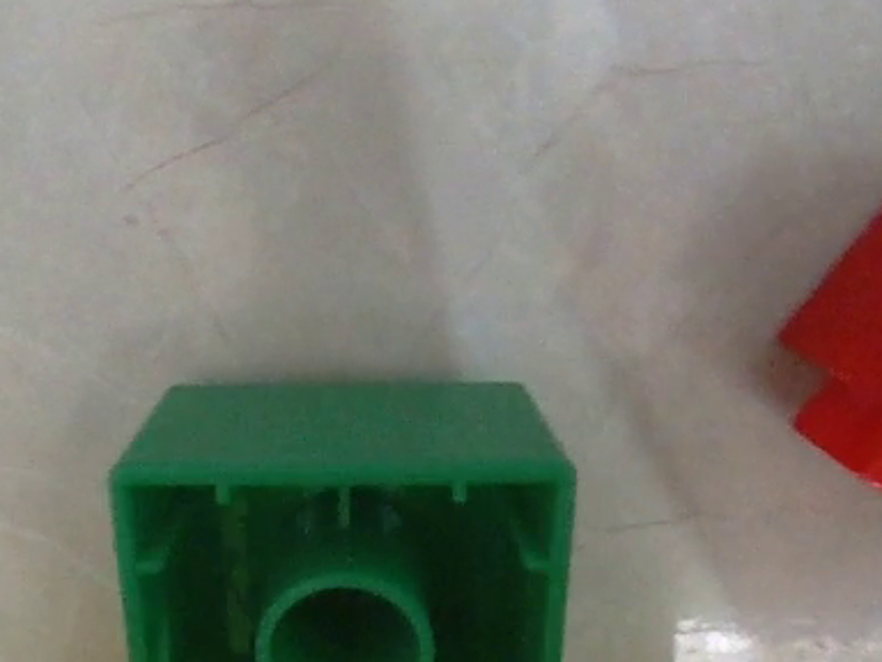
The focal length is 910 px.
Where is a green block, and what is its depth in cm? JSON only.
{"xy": [343, 552], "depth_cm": 6.5}
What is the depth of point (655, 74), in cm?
7.5
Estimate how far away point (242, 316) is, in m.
0.082
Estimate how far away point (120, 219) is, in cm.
8.0
